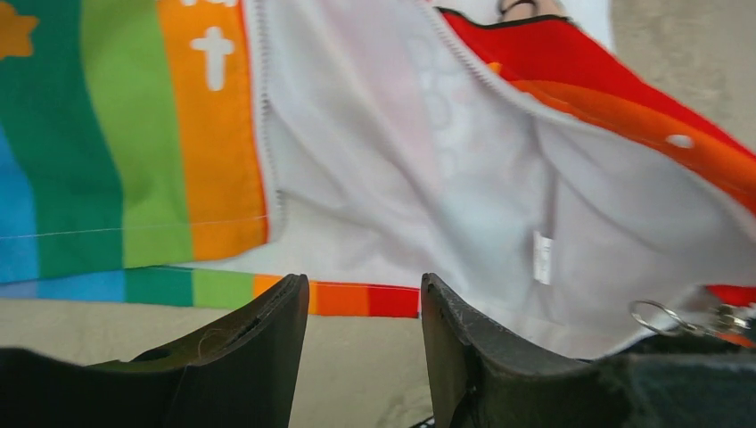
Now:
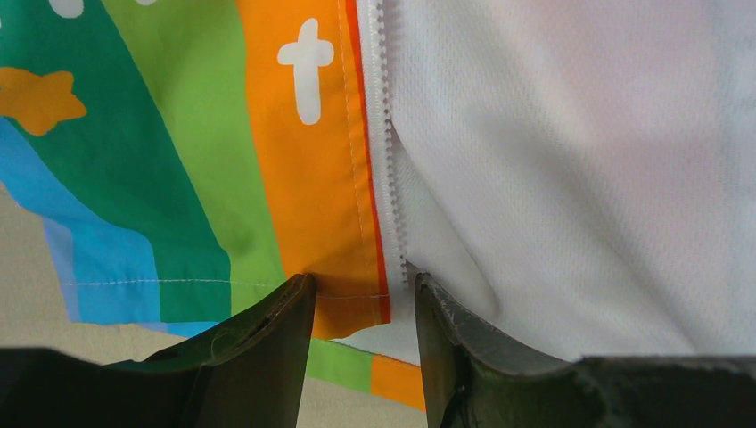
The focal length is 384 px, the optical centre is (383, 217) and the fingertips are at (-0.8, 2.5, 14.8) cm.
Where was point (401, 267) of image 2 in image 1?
[275, 193]
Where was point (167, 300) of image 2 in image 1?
[46, 255]
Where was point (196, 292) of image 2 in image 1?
[83, 243]
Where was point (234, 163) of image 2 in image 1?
[153, 115]
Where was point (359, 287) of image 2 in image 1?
[245, 212]
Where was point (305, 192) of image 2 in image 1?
[209, 137]
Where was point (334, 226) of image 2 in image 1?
[230, 163]
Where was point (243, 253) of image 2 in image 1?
[140, 199]
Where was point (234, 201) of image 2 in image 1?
[145, 148]
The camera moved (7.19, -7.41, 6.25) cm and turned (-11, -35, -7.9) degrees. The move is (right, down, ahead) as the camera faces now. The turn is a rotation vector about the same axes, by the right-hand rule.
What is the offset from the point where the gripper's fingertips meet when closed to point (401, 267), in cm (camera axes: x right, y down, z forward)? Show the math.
Match in image 1: (275, 193)
Lens distortion: small
With the camera's turn undone = (275, 193) rotated by (11, 35, 7.9) degrees = (528, 115)
Parallax in y = 115 − 267 = -152 px
Pixels from centre = 115 − 217 = -102 px
Depth = (focal length × move down − pixels from centre × move ahead) / parallax = (384 × (-7.41) − (-102) × 6.25) / (-152) = (-2845.44 − (-637.5)) / (-152) = -2207.94 / (-152) = 14.5 cm
Right of the camera = (x − centre x) × depth / focal length = (401 − 383) × 14.5 / 384 = 0.7 cm
Down from the camera = (y − centre y) × depth / focal length = (267 − 217) × 14.5 / 384 = 1.9 cm
Offset = (right, down, depth) − fingertips = (0.7, 1.9, 14.5) − (-0.8, 2.5, 14.8) = (1.5, -0.6, -0.3) cm
Between the fingers? yes
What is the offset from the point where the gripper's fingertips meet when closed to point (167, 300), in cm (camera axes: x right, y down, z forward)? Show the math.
Match in image 1: (46, 255)
Lens distortion: small
With the camera's turn undone = (46, 255) rotated by (11, 35, 7.9) degrees = (343, 157)
Parallax in x = 343 − 167 = 176 px
Pixels from centre = 343 − 383 = -40 px
Depth = (focal length × move right − pixels from centre × move ahead) / parallax = (384 × 7.19 − (-40) × 6.25) / 176 = (2760.96 − (-250)) / 176 = 3010.96 / 176 = 17.1 cm
Right of the camera = (x − centre x) × depth / focal length = (167 − 383) × 17.1 / 384 = -9.6 cm
Down from the camera = (y − centre y) × depth / focal length = (300 − 217) × 17.1 / 384 = 3.7 cm
Offset = (right, down, depth) − fingertips = (-9.6, 3.7, 17.1) − (-0.8, 2.5, 14.8) = (-8.8, 1.2, 2.3) cm
Between the fingers? no
